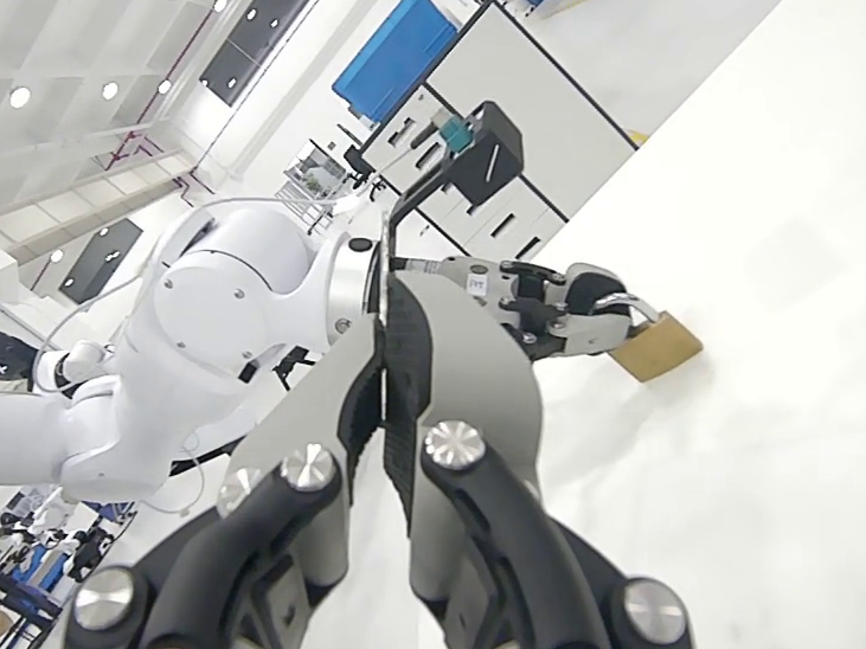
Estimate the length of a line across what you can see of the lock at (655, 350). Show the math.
Real span ≈ 4.3 cm
Edges: (626, 370), (687, 329)
Span in pixels = sqrt((687 - 626)^2 + (370 - 329)^2) = 73 px
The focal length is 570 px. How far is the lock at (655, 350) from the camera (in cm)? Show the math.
Distance = focal length * real span / span in pixels = 570 * 4.3 / 73 = 33.6 cm
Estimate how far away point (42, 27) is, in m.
4.567
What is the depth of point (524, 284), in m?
0.344
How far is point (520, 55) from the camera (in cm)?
204.5
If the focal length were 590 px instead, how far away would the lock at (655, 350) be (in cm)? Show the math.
Distance = focal length * real span / span in pixels = 590 * 4.3 / 73 = 34.8 cm
